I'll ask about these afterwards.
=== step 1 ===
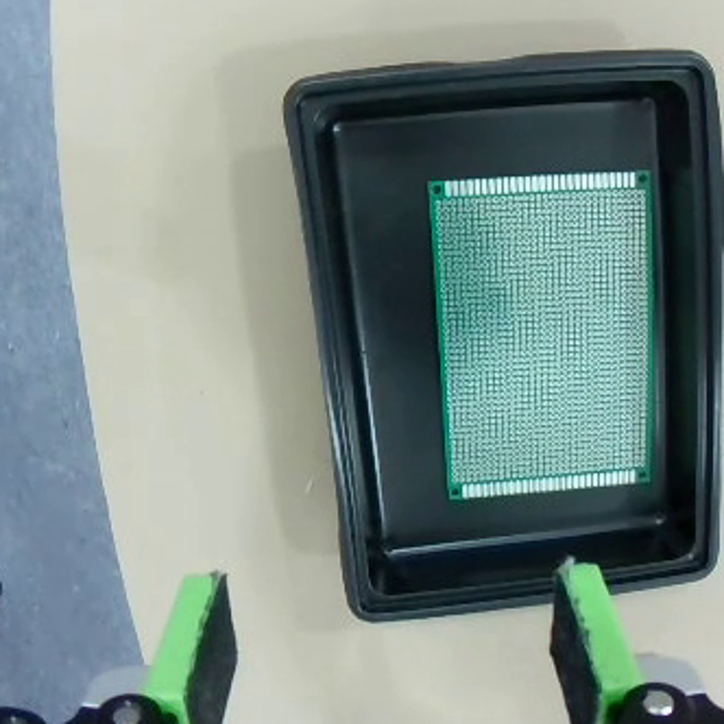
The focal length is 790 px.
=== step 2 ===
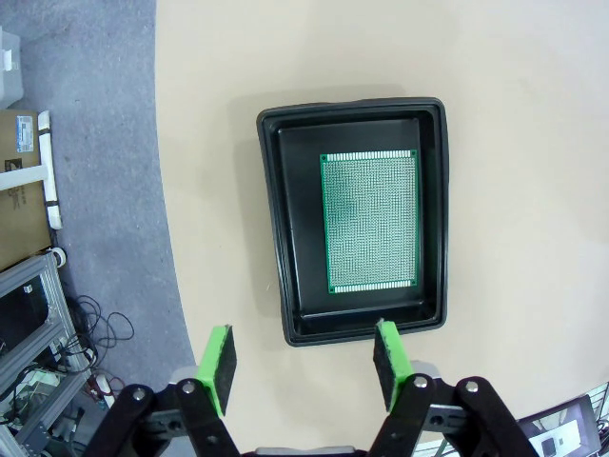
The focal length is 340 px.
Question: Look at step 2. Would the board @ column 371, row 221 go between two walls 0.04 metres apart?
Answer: no

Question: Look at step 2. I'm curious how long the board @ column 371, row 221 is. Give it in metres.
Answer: 0.12

